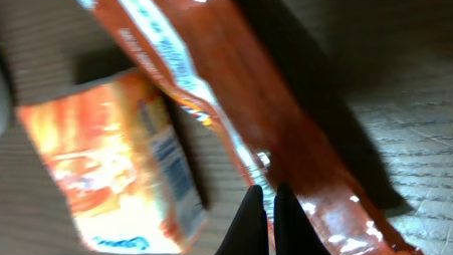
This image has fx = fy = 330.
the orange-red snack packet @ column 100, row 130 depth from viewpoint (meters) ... 0.113
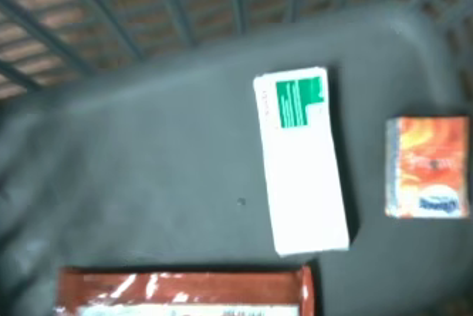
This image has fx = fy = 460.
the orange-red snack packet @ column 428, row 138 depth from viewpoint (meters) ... 0.323
